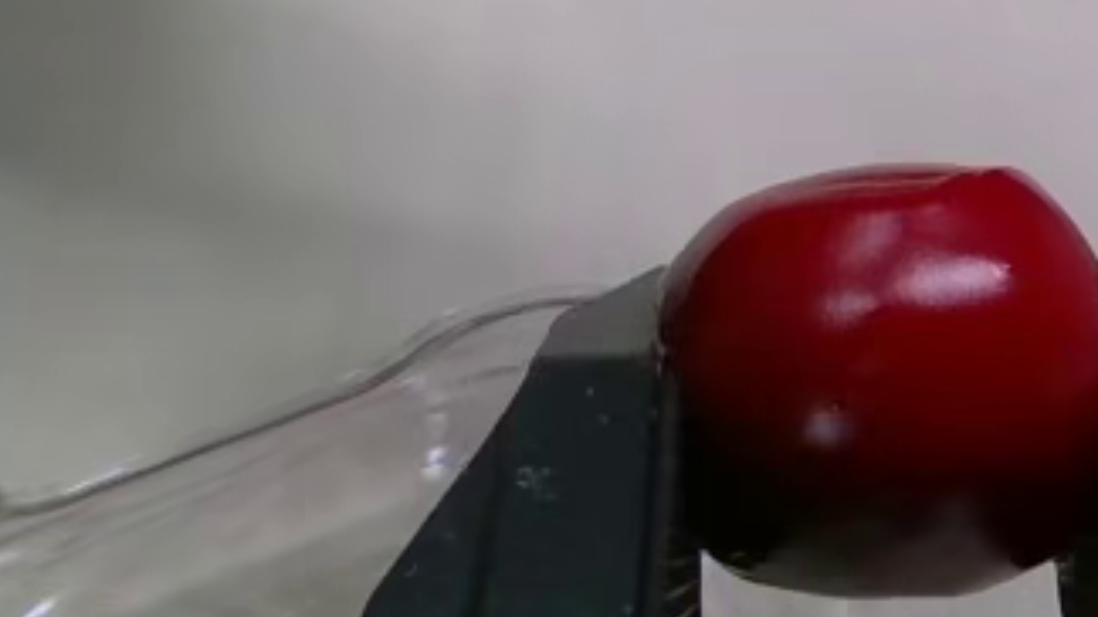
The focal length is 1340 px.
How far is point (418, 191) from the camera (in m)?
0.26
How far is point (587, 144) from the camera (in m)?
0.29
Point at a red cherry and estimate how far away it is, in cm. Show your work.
Pixel: (892, 340)
Edges: (869, 171), (930, 594)
Span in pixels = sqrt((930 - 869)**2 + (594 - 171)**2) = 427 px
Actual span ~ 2.6 cm
Distance = focal length * actual span / span in pixels = 1340 * 2.6 / 427 = 8.2 cm
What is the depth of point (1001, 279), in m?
0.08
